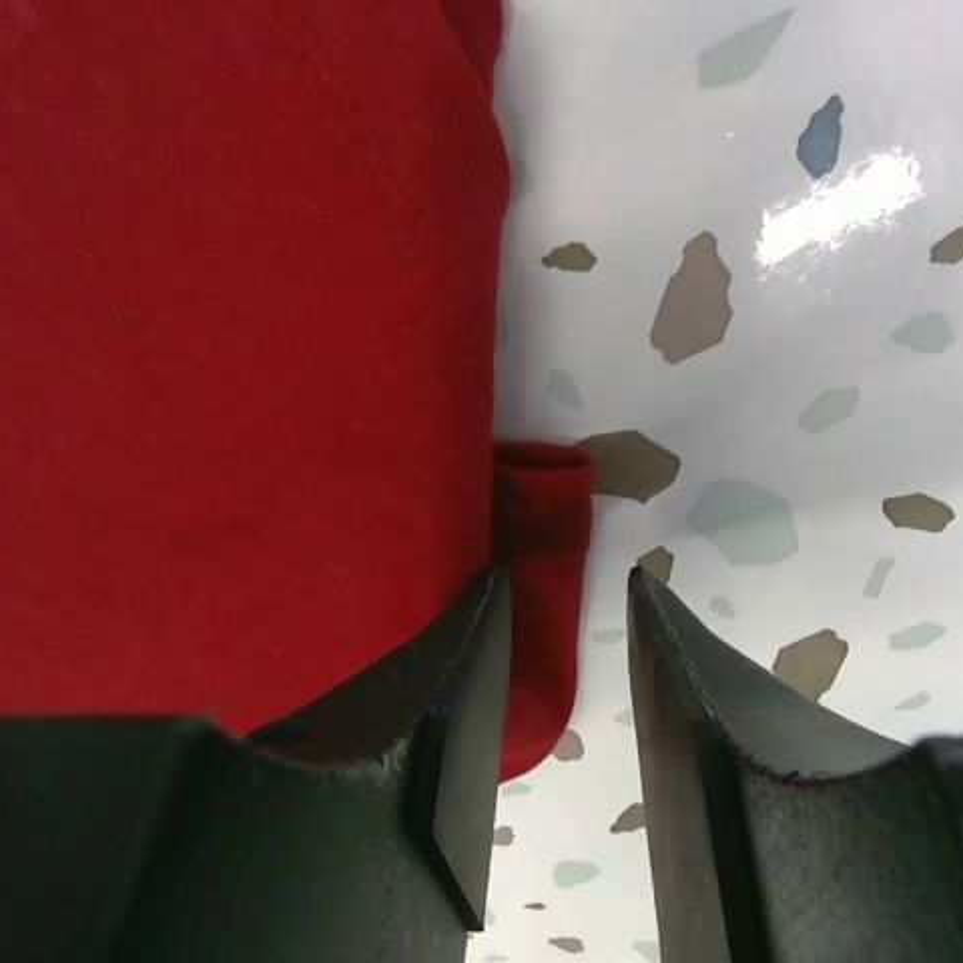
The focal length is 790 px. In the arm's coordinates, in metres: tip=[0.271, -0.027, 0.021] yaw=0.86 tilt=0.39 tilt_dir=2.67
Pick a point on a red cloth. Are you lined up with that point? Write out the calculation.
Red cloth: at (207, 219)
Going straight down, the gripper lands at: (571, 557)
Offset right in the picture ≈ -0.061 m
Offset up in the picture ≈ 0.065 m
Picture right, in the arm's axes = (cos(yaw), sin(yaw)) = (cos(0.86), sin(0.86)) = (0.652, 0.758)
Picture up, in the arm's axes = (-sin(yaw), cos(yaw)) = (-0.758, 0.652)
Move = offset right × picture right + offset up × picture up = -0.061 × (0.652, 0.758) + 0.065 × (-0.758, 0.652) = (-0.089, -0.004) m
Target = tip + move = (0.271, -0.027) + (-0.089, -0.004) = (0.182, -0.031) m
Distance to move = √((-0.089)² + (-0.004)²) = 0.089 m
Lined up (within 0.02 m)? 0.089 ≥ 0.02, so no
